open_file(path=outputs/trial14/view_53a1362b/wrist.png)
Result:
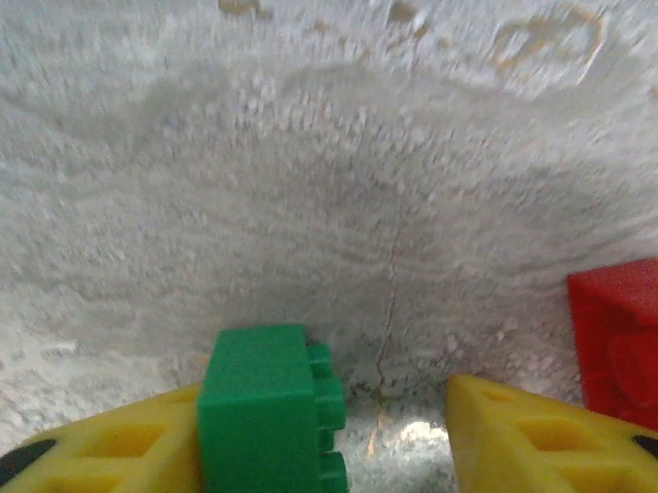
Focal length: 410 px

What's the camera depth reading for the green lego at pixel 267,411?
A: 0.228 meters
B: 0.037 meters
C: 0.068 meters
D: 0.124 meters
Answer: C
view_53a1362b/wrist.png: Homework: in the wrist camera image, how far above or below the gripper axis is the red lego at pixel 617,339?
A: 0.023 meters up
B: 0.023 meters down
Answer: A
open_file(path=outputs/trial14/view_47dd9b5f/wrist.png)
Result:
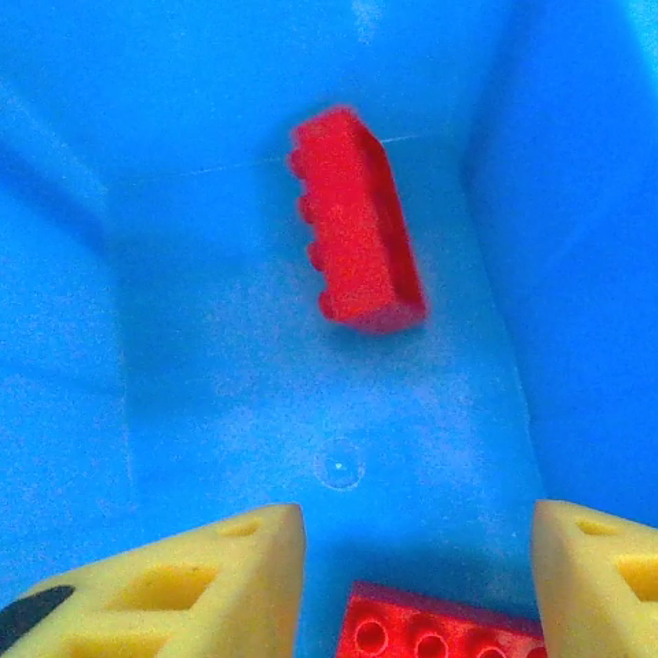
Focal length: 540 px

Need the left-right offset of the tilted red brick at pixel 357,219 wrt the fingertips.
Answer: 0.017 meters left
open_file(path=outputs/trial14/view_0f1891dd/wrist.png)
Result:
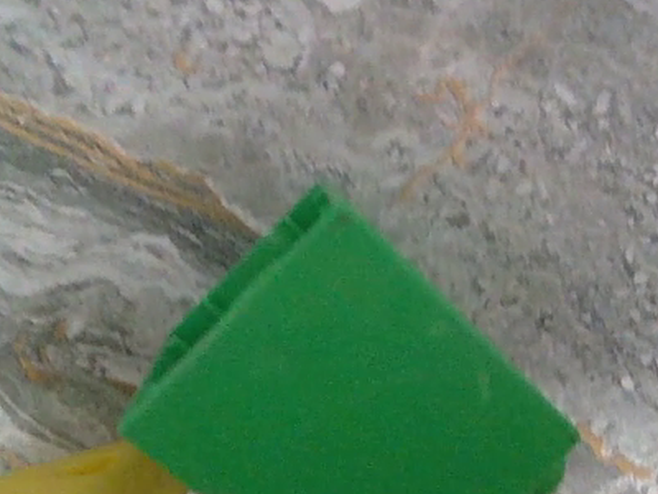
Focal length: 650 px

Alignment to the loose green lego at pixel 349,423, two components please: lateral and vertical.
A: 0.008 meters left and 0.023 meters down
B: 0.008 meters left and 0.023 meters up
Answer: B
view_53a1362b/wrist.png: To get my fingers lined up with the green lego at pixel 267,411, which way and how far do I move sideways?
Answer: 0.012 meters left
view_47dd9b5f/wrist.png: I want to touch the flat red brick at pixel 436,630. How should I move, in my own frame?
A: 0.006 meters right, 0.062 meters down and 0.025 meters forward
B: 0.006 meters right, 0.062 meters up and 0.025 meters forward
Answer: A
